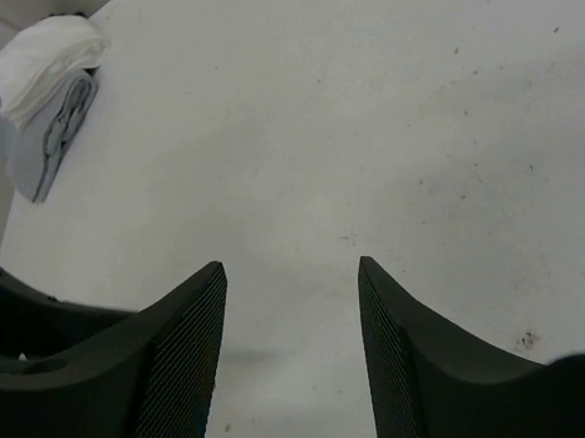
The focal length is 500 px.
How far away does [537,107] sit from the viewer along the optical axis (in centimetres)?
23.3

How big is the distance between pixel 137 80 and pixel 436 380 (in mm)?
545

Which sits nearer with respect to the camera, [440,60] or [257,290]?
[440,60]

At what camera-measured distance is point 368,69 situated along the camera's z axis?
0.31 m

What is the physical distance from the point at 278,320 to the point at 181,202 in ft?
0.52

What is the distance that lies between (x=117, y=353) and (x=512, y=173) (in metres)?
0.21

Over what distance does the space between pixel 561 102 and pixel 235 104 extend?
9.94 inches

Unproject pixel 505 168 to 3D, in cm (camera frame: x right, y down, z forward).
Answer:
(10.4, -2.5, 23.7)

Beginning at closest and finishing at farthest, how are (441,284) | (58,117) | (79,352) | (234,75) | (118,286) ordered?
(79,352)
(441,284)
(234,75)
(118,286)
(58,117)

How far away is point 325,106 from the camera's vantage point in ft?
1.09

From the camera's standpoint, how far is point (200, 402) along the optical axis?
11.7cm

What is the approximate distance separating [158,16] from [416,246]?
1.422 ft

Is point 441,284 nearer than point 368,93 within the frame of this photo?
Yes

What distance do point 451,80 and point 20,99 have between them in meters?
0.55

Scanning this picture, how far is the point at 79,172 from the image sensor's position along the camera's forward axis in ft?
1.93

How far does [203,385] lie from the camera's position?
121 millimetres

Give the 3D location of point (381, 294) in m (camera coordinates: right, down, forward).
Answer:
(0.020, 0.017, 0.112)

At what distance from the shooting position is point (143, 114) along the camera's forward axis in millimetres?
514

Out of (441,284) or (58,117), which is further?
(58,117)

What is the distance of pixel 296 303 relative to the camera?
12.11 inches

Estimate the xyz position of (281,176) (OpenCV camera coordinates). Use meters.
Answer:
(-0.007, -0.030, 0.345)

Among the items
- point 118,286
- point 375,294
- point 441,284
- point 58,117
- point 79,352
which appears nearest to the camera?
point 79,352

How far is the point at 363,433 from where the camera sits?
0.838 ft
